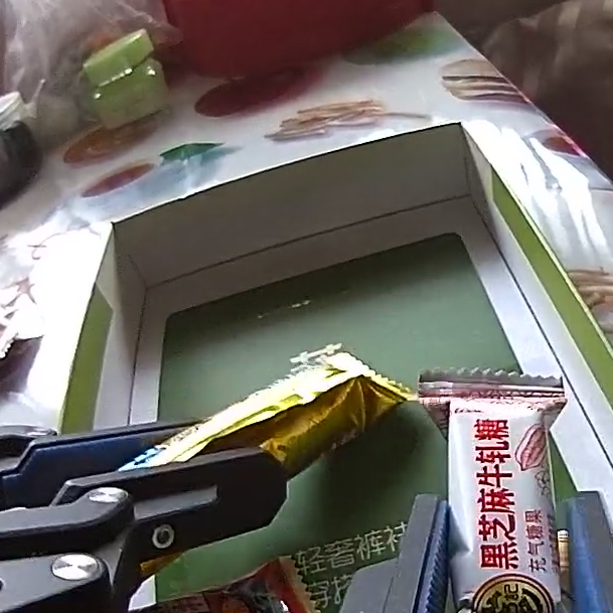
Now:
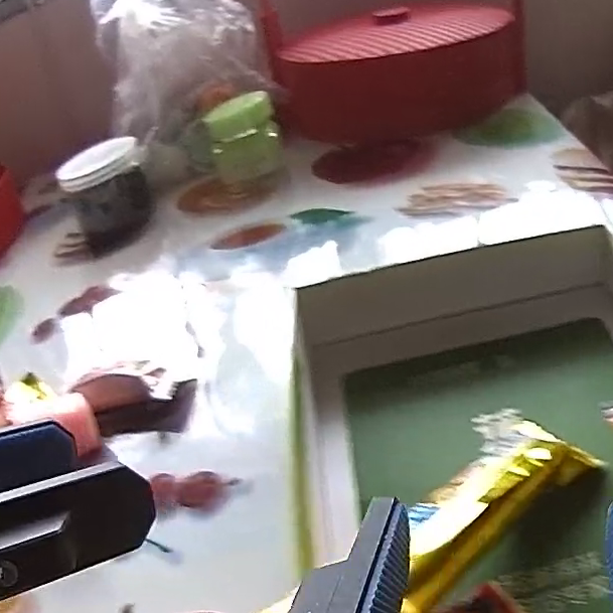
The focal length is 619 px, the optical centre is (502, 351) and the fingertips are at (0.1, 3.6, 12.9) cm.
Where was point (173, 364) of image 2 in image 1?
[15, 321]
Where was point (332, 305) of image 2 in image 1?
[154, 238]
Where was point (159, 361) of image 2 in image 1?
out of view
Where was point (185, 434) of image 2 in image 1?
[22, 393]
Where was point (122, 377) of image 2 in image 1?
out of view
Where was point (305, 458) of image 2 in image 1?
[97, 405]
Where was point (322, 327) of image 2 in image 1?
[153, 265]
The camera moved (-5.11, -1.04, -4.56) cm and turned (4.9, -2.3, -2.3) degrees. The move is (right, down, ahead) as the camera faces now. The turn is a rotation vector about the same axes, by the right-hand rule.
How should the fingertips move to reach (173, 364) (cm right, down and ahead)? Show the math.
In image 1: (15, 321)
Lens distortion: too large to triangulate
Estimated depth ≈ 27.1 cm
Right of the camera ≈ -16.0 cm
Down from the camera ≈ 0.6 cm
From the fingertips = (right, down, depth) − fingertips = (-16.0, 0.6, 27.1) − (0.1, 3.6, 12.9) = (-16.1, -3.0, 14.2) cm
Would the fingertips close on that exact spot? no
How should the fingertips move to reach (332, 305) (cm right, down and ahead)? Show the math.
In image 1: (154, 238)
Lens distortion: too large to triangulate
Estimated depth ≈ 27.2 cm
Right of the camera ≈ -7.7 cm
Down from the camera ≈ -2.1 cm
From the fingertips = (right, down, depth) − fingertips = (-7.7, -2.1, 27.2) − (0.1, 3.6, 12.9) = (-7.8, -5.7, 14.3) cm
Would the fingertips close on that exact spot? no
